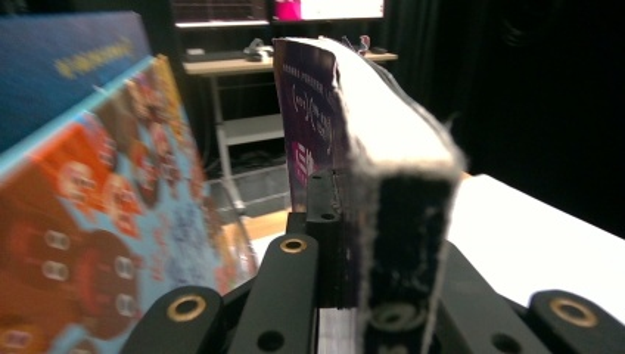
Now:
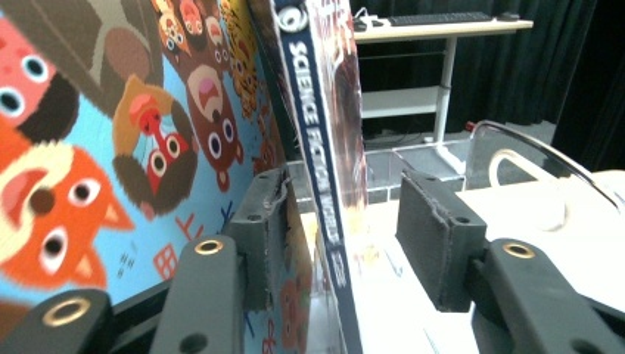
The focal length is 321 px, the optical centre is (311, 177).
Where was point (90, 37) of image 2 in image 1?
[117, 123]
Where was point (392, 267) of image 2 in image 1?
hidden
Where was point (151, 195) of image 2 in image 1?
[146, 199]
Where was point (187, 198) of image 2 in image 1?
[160, 202]
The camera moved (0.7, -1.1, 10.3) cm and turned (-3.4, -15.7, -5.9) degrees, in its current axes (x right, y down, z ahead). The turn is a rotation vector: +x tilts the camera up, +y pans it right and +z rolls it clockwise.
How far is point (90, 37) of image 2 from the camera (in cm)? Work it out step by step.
In image 1: (117, 123)
Lens distortion: small
Corrected for the turn = (117, 123) rotated by (3.4, 15.7, 5.9) degrees = (227, 97)
Shift in x = 227 − 90 = 137 px
Pixels from centre = 227 − 311 = -84 px
Depth = (focal length × move right − pixels from centre × move ahead) / shift = (321 × 0.7 − (-84) × 10.3) / 137 = (224.7 − (-865.2)) / 137 = 1089.9 / 137 = 8.0 cm
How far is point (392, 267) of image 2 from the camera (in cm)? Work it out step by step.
In image 1: hidden, so can't triangulate
Depth ≈ 32.6 cm
